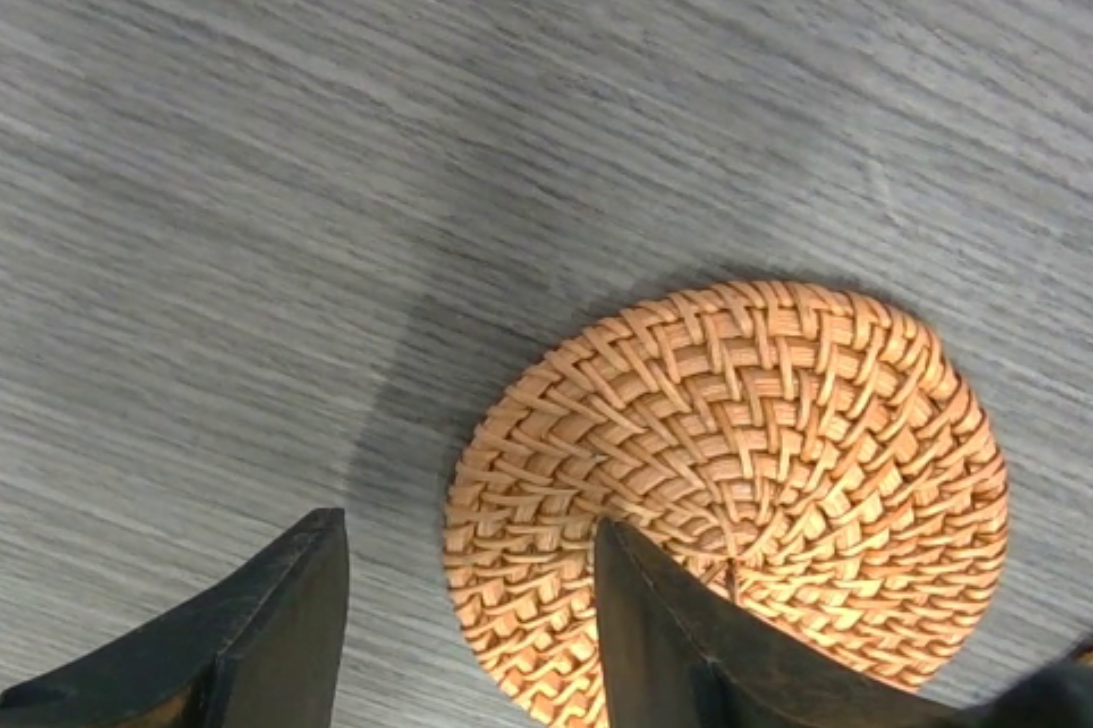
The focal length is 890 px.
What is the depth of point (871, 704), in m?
0.070
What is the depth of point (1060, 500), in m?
0.154
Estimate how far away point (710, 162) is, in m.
0.129
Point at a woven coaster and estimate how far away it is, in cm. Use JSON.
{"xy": [785, 432], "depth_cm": 14.0}
